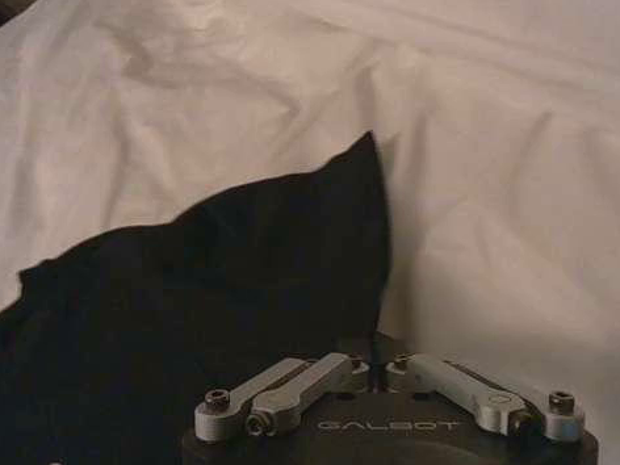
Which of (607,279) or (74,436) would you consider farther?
(74,436)

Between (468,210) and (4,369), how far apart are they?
1.208ft

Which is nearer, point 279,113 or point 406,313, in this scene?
point 406,313

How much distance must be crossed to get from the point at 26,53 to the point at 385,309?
973 mm

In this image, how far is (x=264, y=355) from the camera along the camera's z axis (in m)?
0.291

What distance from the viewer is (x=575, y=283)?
0.225 m

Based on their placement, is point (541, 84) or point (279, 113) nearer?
point (541, 84)

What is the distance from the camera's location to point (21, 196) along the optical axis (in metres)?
0.588

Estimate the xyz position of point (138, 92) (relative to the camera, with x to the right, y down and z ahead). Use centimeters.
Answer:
(-18.8, -15.5, 57.9)

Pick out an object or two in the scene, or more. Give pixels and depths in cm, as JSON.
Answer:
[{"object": "white duvet", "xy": [564, 174], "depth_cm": 25.4}, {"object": "black sleeve", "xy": [221, 280], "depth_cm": 34.4}]

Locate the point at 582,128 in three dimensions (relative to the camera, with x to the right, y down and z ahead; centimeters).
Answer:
(14.3, -5.5, 25.9)

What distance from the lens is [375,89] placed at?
377 millimetres

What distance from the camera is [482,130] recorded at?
0.296 metres

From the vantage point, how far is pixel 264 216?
35.6 centimetres

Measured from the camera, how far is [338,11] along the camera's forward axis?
0.412 m

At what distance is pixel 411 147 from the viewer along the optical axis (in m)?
0.320

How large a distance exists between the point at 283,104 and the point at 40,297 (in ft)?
0.855

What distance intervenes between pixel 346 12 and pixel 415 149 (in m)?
0.153
